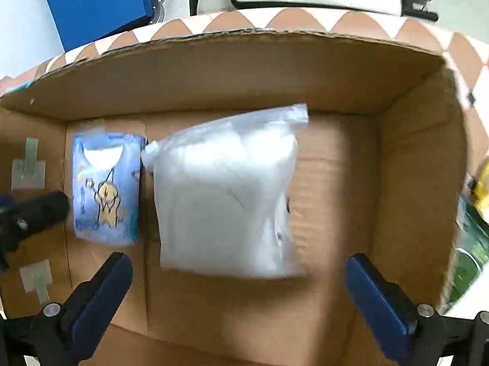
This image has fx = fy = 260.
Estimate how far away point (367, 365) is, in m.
0.132
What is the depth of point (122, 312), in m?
0.240
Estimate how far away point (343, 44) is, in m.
0.086
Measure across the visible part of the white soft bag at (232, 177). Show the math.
Actual size: about 10.4 cm
Edge pixels: (222, 118), (249, 278)
Size in the image = sqrt((249 - 222)^2 + (278 - 118)^2) = 162 px
